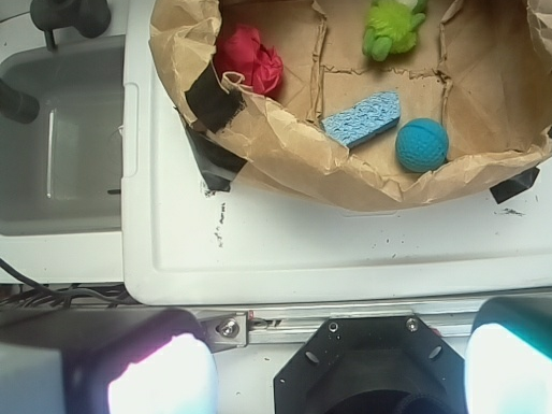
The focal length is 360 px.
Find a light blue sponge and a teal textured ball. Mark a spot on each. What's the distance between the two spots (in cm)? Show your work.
Light blue sponge: pixel (361, 117), depth ≈ 27.7 cm
Teal textured ball: pixel (421, 144), depth ≈ 25.9 cm
Gap in the image plane ≈ 4.9 cm
Depth gap = 27.7 − 25.9 = 1.8 cm
Total distance = √(gap in the image plane² + depth gap²) = √(4.9² + 1.8²) = 5.2 cm
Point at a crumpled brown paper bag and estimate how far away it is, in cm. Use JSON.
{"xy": [279, 146], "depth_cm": 17.6}
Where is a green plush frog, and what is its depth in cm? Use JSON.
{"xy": [394, 18], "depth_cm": 27.3}
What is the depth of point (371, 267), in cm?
28.6
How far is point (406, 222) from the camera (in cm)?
28.8
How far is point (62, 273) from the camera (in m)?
0.30
